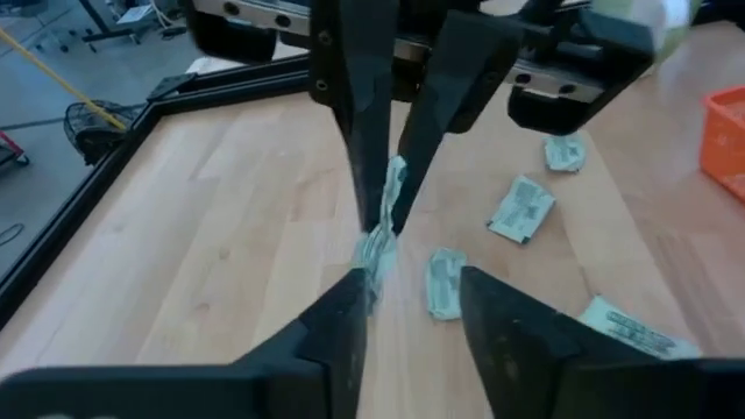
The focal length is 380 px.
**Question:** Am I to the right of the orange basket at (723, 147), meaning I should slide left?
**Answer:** Nope.

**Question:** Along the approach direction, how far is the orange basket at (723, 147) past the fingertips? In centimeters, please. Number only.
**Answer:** 17

